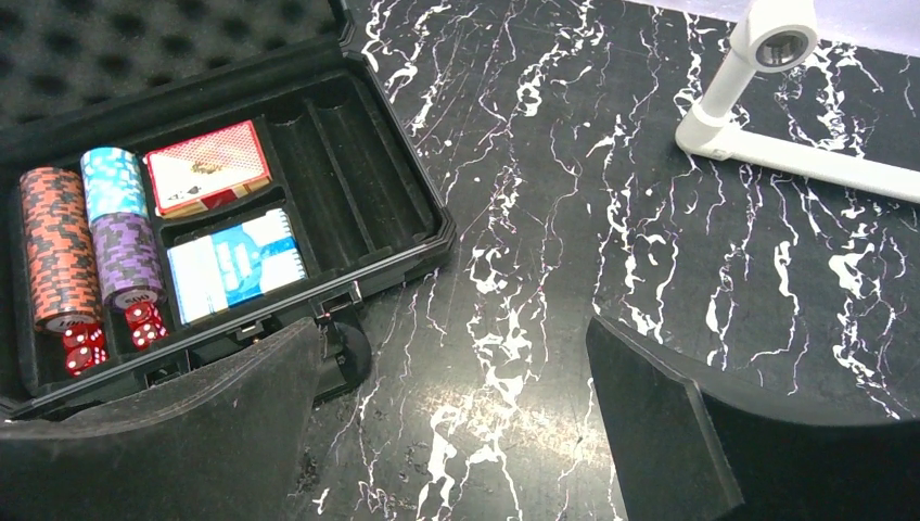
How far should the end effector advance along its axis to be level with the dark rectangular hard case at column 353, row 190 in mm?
about 232 millimeters
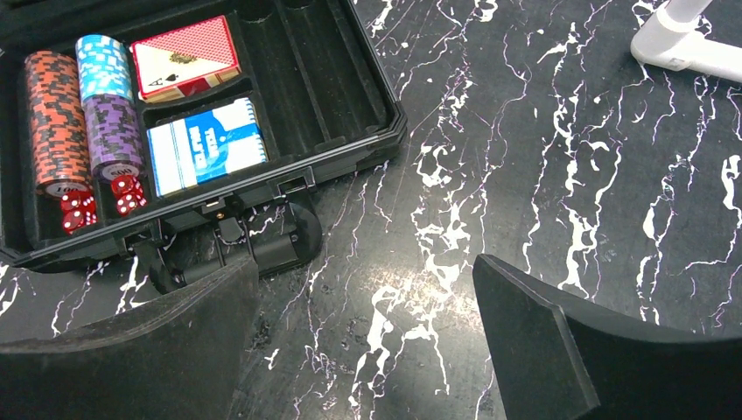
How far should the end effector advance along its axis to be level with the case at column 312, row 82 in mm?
about 243 millimeters
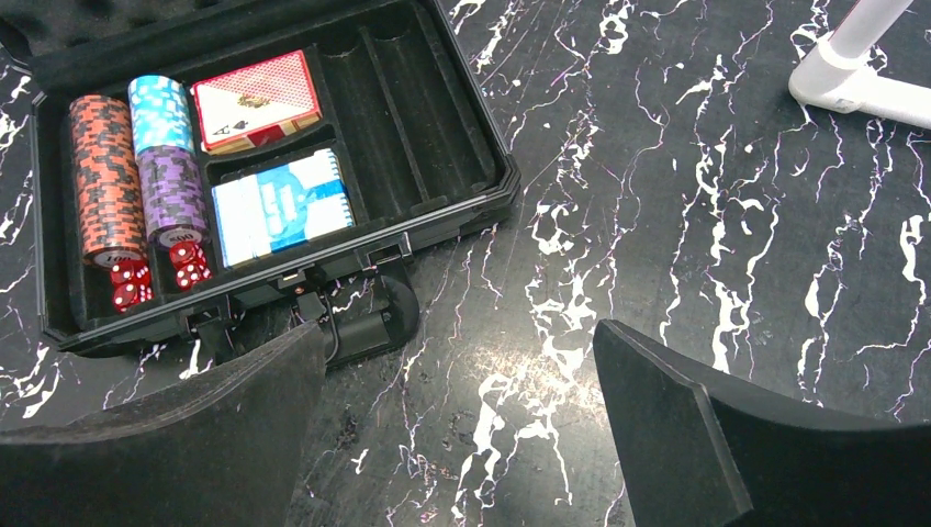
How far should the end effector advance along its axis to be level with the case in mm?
about 247 millimeters
